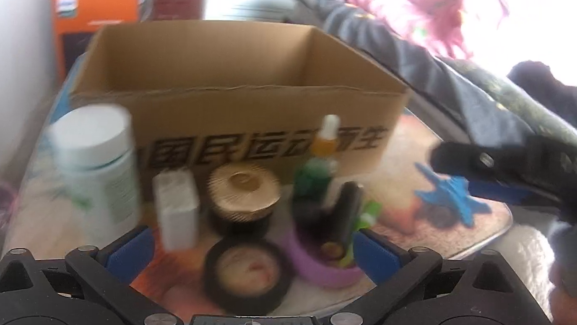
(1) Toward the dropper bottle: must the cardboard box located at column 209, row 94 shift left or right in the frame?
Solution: right
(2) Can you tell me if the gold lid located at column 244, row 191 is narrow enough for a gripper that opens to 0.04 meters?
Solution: no
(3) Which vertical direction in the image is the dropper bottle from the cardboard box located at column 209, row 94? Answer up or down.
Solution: down
